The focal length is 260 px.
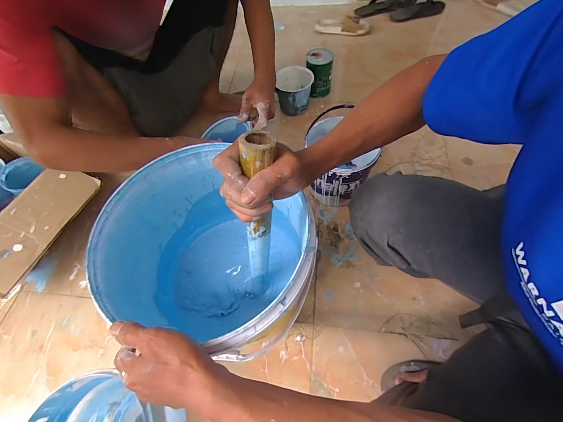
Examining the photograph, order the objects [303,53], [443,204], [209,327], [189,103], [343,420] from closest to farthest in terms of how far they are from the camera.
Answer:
[343,420]
[443,204]
[209,327]
[189,103]
[303,53]

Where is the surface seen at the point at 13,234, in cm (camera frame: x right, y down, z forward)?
(-66.7, 5.7, 63.6)

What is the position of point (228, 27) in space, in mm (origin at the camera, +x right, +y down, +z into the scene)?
(-152, -526, 733)

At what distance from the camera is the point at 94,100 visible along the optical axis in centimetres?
55.5

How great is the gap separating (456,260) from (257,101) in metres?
0.508

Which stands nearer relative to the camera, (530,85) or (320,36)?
(530,85)

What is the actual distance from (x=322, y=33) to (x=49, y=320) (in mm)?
1507

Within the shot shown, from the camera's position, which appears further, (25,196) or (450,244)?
(25,196)

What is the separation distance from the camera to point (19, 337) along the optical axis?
2.123 ft

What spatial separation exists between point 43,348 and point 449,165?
4.019 feet

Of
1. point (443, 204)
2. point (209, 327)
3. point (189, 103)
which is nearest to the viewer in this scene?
point (443, 204)

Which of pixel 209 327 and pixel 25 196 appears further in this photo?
pixel 25 196

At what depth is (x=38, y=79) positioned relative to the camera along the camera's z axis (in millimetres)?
450

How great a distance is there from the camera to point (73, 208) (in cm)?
69.8

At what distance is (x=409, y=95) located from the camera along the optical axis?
33.0 centimetres

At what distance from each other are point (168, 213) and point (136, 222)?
0.075 m

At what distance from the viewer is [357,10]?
135.8 centimetres

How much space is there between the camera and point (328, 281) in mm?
654

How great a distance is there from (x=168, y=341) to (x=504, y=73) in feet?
1.299

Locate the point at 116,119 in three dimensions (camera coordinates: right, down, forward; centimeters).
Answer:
(-40.1, -22.4, 62.1)

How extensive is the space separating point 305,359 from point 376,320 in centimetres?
19.0

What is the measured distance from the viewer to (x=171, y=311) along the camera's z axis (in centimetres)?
49.8

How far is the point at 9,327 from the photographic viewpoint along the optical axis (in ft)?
2.165
